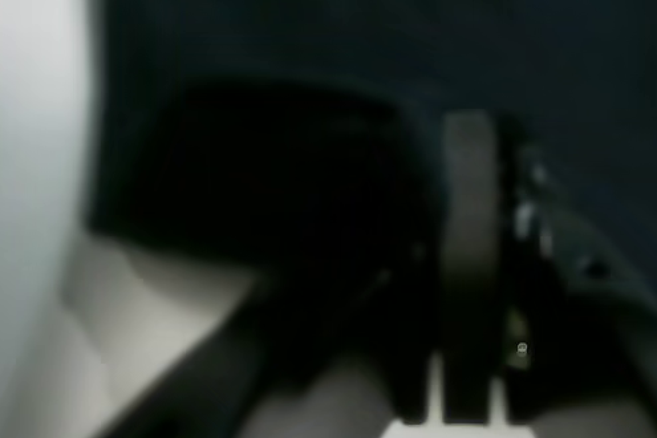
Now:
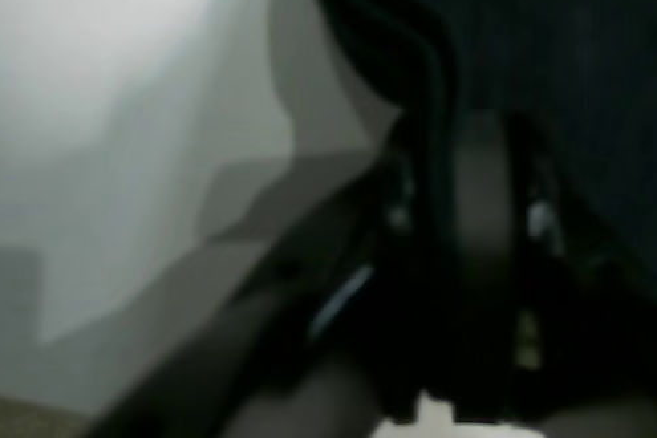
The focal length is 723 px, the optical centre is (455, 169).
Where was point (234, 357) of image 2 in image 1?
on the gripper
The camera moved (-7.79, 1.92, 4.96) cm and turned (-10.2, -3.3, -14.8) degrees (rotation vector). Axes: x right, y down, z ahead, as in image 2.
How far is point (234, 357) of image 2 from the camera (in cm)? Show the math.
Same point in image 1: it moves with the camera, so can't triangulate
Depth ≈ 6.9 cm
